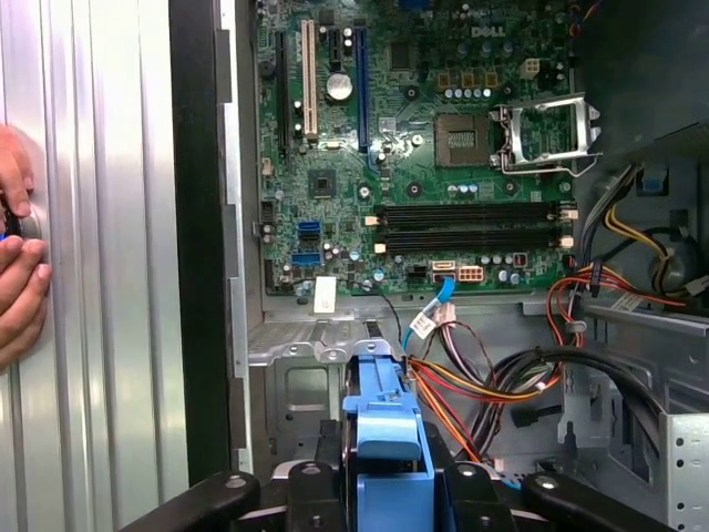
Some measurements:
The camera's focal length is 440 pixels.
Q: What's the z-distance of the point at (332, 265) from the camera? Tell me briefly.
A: About 34.1 cm.
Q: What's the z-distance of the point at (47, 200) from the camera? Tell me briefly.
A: About 35.7 cm.
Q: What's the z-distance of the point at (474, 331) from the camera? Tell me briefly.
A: About 35.3 cm.
